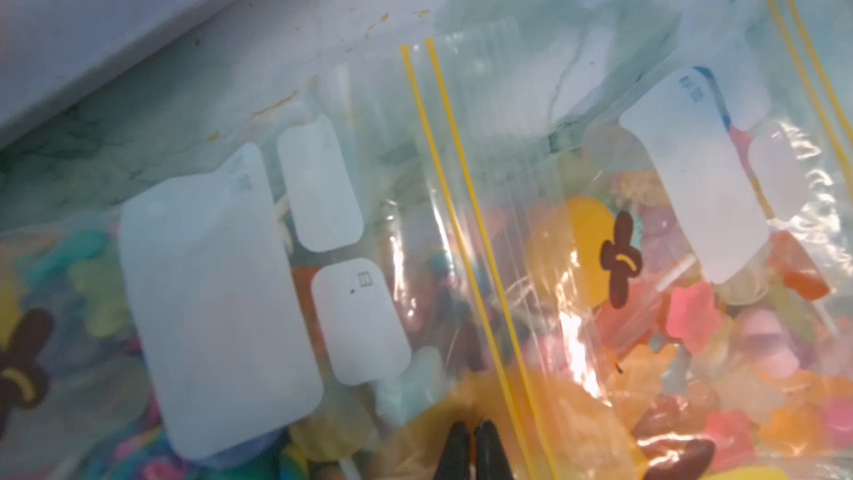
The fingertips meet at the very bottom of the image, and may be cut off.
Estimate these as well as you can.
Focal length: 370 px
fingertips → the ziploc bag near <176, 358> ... 0.07m.
